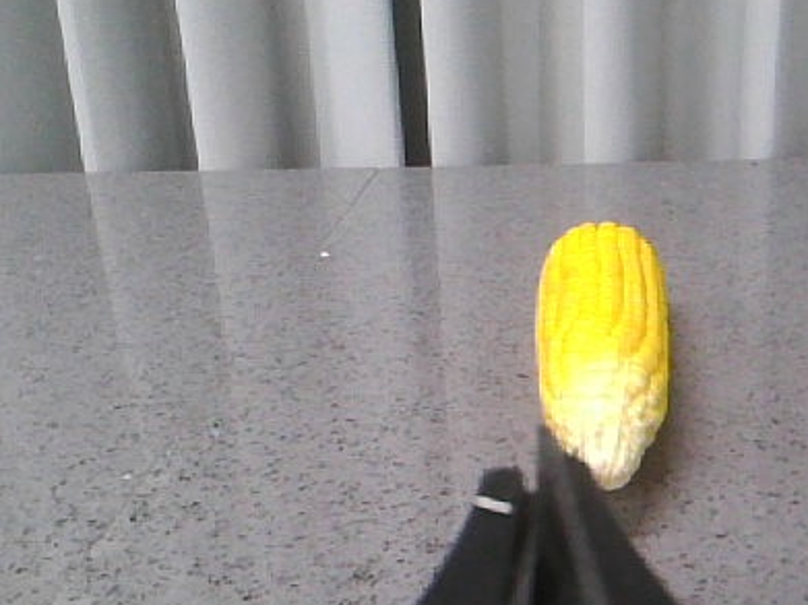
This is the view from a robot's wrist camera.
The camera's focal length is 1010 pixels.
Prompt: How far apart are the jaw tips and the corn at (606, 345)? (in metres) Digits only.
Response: 0.214

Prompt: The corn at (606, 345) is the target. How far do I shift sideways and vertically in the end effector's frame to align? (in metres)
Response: right 0.023, down 0.069

